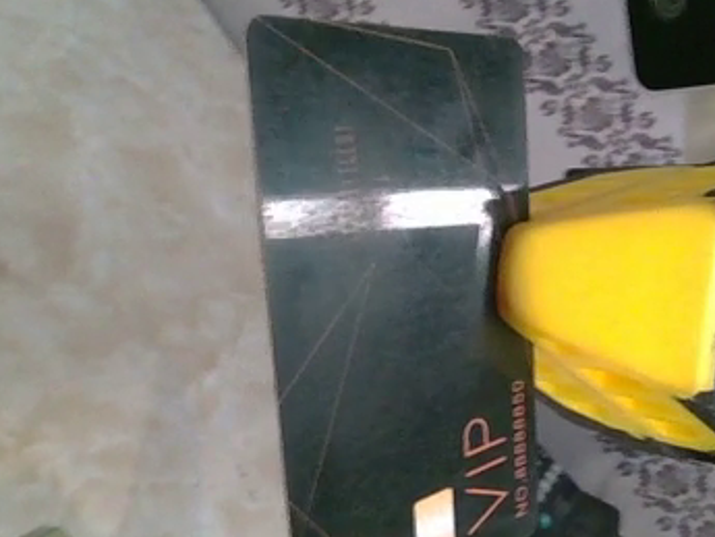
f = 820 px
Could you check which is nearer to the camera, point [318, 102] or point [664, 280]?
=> point [318, 102]
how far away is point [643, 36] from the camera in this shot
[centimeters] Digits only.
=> 19.8
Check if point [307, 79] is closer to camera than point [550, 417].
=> yes
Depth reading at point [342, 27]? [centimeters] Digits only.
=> 10.9
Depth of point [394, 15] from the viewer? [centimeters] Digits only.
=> 75.0
